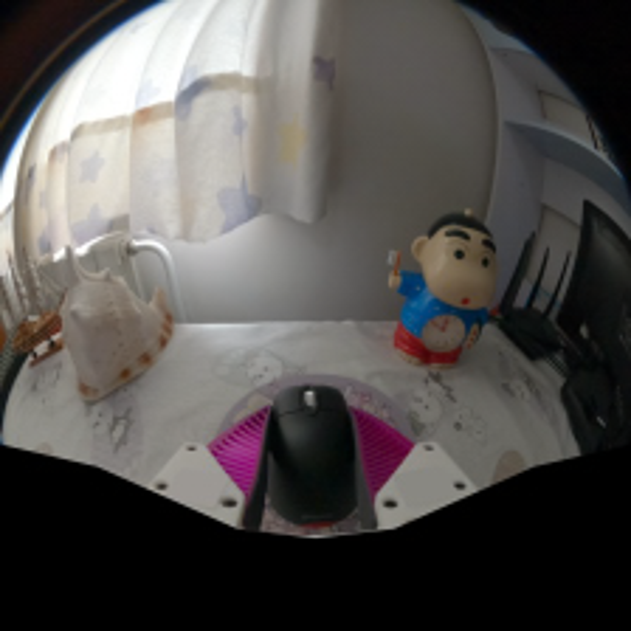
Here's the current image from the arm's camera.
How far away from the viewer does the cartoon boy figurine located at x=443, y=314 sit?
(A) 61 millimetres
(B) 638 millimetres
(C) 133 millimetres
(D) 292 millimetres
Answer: D
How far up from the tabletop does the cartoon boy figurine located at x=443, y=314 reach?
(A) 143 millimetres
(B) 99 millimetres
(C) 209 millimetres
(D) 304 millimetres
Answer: C
